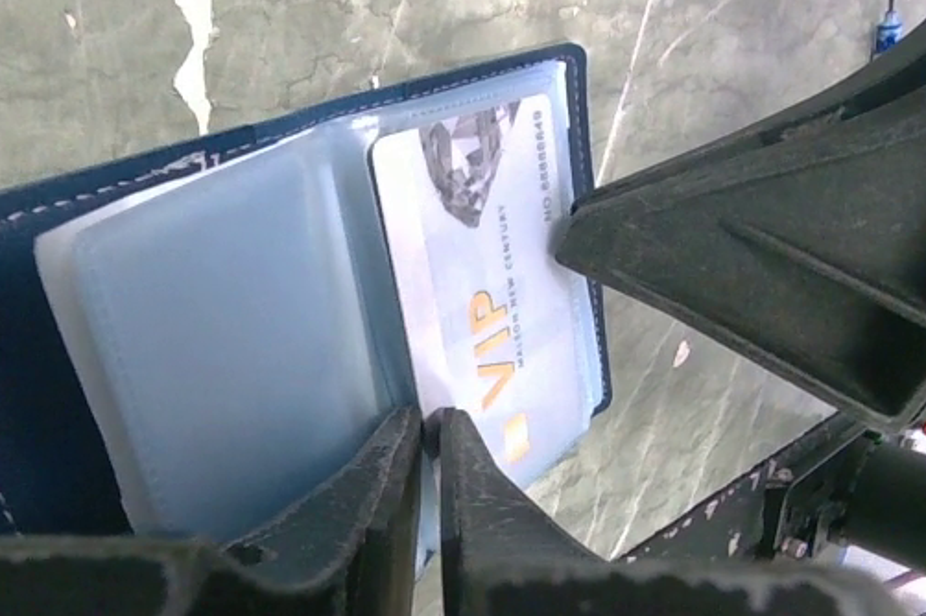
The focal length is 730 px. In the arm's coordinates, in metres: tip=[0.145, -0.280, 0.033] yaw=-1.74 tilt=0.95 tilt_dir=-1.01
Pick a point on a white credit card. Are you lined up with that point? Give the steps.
White credit card: pixel (473, 198)
Going straight down, the gripper lands at: (387, 399)
Gap right in the picture ~ 0.007 m
Gap up in the picture ~ 0.046 m
Picture right, in the arm's axes = (cos(yaw), sin(yaw)) = (cos(-1.74), sin(-1.74)) = (-0.168, -0.986)
Picture up, in the arm's axes = (-sin(yaw), cos(yaw)) = (0.986, -0.168)
Move = gap right * picture right + gap up * picture up = 0.007 * (-0.168, -0.986) + 0.046 * (0.986, -0.168) = (0.044, -0.015) m
Goal = tip + move = (0.145, -0.280) + (0.044, -0.015) = (0.189, -0.295) m
Distance to move = sqrt(0.044**2 + (-0.015)**2) = 0.046 m
Lined up (within 0.02 m)? 0.046 >= 0.02, so no
